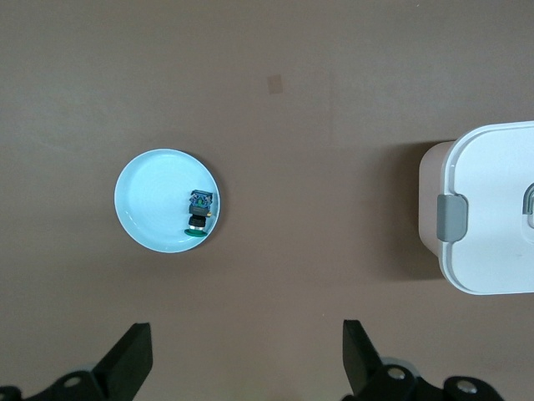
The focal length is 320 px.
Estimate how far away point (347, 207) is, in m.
0.590
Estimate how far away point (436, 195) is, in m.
0.461
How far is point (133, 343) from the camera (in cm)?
12.9
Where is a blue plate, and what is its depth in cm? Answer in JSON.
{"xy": [156, 183], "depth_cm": 58.1}
